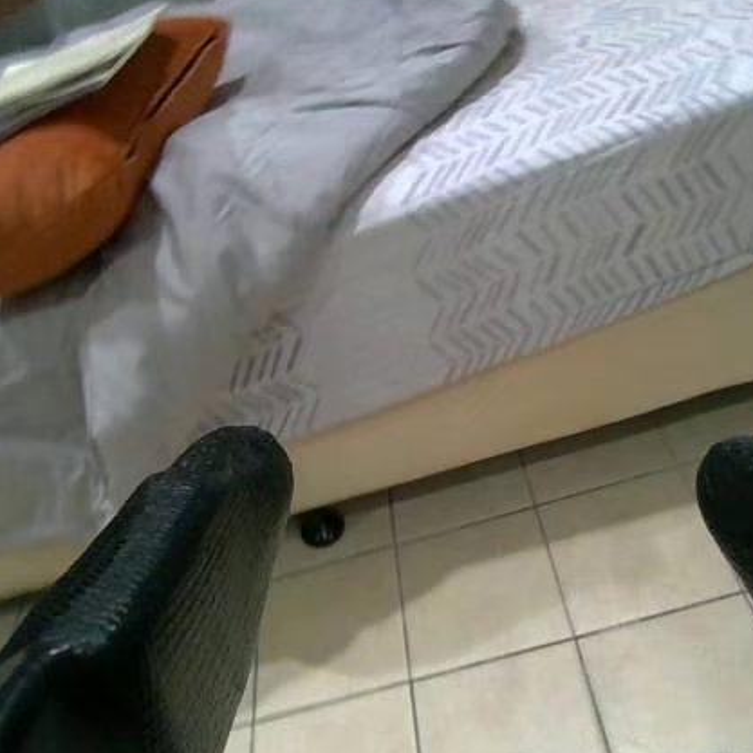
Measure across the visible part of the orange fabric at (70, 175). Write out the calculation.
Real span ≈ 10.8 cm
Edges: (32, 124), (113, 233)
Apparent span = √((113 − 32)² + (233 − 124)²) = 136 px
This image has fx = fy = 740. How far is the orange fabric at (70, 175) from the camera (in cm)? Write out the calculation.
Distance = focal length × real span ÷ apparent span = 740 × 10.8 ÷ 136 = 58.8 cm
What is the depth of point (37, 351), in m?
0.683
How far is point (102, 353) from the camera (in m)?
0.637
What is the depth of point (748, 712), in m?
0.701
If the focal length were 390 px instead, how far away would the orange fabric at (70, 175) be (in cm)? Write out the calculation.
Distance = focal length × real span ÷ apparent span = 390 × 10.8 ÷ 136 = 31.0 cm
